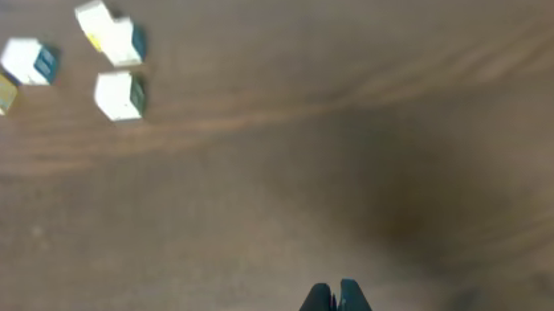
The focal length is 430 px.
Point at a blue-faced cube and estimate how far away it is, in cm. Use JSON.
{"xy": [29, 61], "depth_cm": 40.7}
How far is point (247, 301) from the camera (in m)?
0.335
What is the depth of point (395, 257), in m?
0.343
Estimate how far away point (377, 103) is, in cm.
40.4
